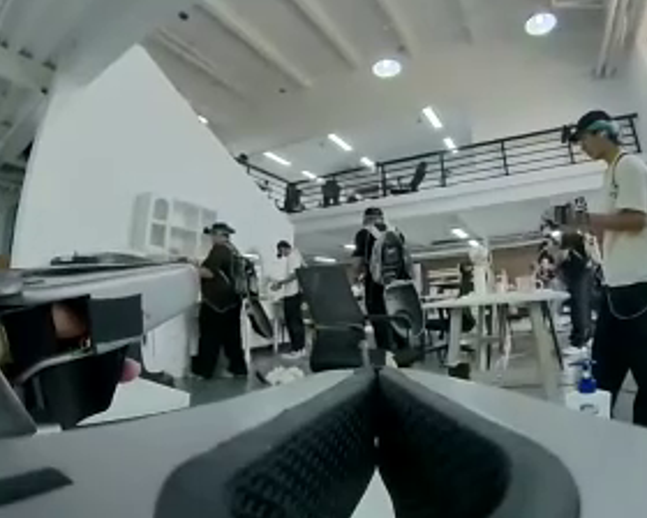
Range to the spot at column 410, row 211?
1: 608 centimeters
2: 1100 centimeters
1
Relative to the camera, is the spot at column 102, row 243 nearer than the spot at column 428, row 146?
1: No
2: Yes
2
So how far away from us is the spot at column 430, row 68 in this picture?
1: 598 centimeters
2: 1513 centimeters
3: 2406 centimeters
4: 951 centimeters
1
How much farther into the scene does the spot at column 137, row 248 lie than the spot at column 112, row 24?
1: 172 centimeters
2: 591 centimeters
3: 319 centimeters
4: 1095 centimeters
1
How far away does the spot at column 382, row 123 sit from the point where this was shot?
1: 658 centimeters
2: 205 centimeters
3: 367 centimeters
1
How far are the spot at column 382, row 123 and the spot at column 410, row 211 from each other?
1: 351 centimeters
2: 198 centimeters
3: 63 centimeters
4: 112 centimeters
2
